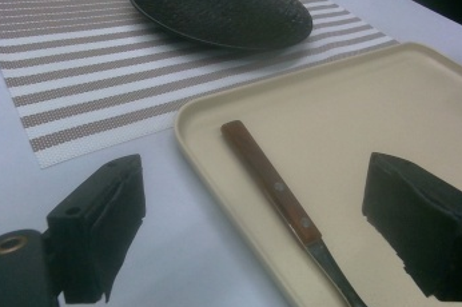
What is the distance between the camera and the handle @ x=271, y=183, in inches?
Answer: 7.3 in
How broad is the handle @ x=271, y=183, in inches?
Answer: 0.6 in
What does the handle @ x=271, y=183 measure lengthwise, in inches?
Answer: 3.9 in
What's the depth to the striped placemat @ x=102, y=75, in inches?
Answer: 9.4 in
